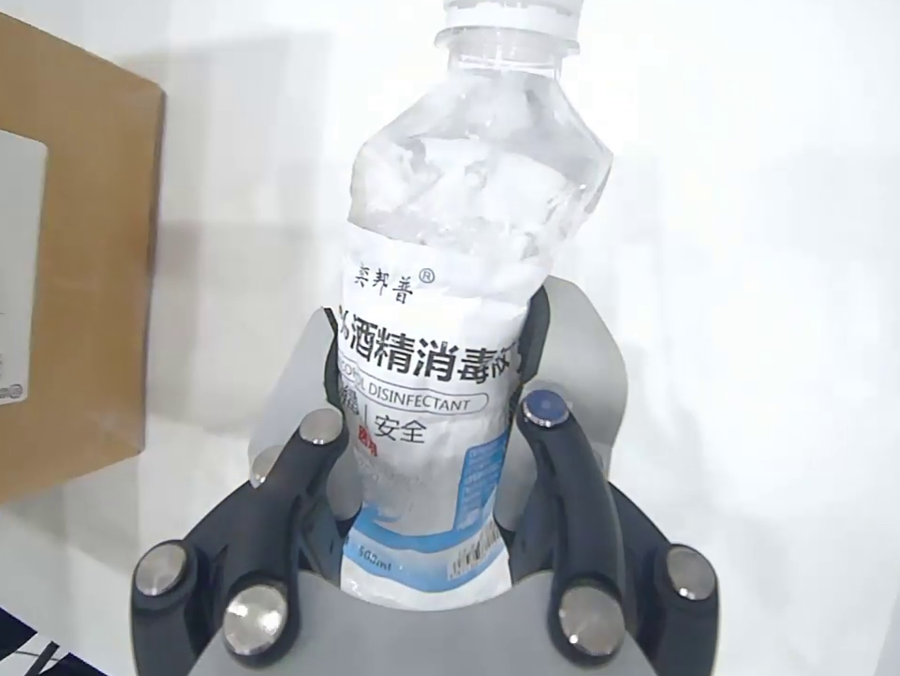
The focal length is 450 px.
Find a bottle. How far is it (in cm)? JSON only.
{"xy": [468, 196], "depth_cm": 7.9}
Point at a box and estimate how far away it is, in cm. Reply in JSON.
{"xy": [56, 402], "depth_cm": 24.7}
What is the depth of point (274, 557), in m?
0.063
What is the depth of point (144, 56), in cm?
28.4
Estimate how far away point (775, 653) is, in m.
0.179
